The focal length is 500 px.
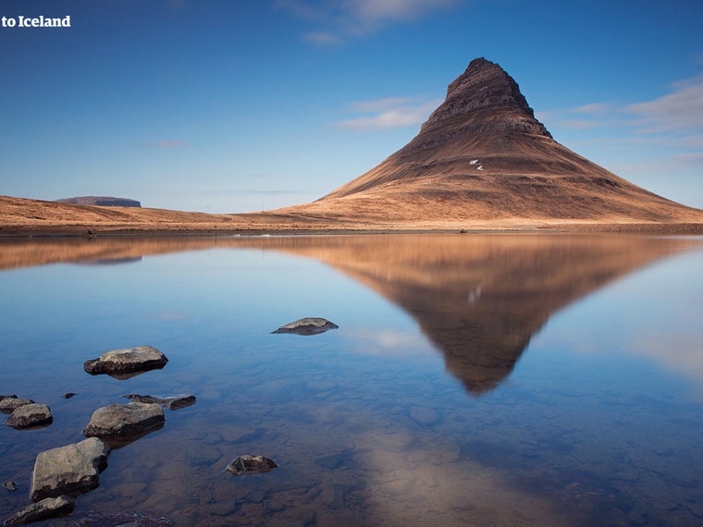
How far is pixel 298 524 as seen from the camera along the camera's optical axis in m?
5.00

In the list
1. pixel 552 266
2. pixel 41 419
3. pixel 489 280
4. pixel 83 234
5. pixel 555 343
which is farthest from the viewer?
pixel 83 234

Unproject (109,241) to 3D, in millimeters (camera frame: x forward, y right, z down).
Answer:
(56766, -27368, -2447)

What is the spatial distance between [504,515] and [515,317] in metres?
10.3

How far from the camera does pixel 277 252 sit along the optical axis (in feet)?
135

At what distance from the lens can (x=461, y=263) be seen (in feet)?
99.6

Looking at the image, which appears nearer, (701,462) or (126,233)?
(701,462)

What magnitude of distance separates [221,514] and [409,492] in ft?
6.62

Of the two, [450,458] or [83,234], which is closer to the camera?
[450,458]

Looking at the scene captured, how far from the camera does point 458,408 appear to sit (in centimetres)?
792

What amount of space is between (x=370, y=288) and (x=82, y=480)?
15.5 meters

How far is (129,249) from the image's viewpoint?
4512cm

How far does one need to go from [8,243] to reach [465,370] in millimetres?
55359

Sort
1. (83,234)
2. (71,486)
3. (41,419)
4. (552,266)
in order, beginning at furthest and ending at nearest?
(83,234) > (552,266) > (41,419) > (71,486)

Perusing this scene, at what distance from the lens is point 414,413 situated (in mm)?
7713

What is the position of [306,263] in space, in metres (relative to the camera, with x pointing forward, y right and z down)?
(32.17, -2.87, -0.02)

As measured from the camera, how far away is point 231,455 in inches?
252

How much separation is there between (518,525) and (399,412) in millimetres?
2946

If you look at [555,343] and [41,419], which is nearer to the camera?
[41,419]

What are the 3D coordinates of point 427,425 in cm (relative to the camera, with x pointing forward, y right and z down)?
(726, 110, 234)

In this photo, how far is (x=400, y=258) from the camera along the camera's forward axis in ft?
113

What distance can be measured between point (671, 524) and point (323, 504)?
3476 millimetres

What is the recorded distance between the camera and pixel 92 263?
31.1m
